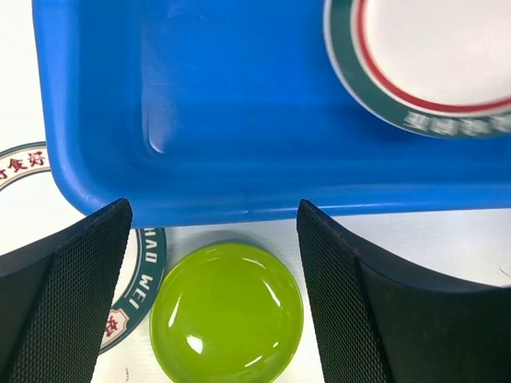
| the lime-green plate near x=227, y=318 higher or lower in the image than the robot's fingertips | lower |
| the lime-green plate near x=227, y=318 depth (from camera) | 35cm |
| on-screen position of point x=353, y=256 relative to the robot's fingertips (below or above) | below |
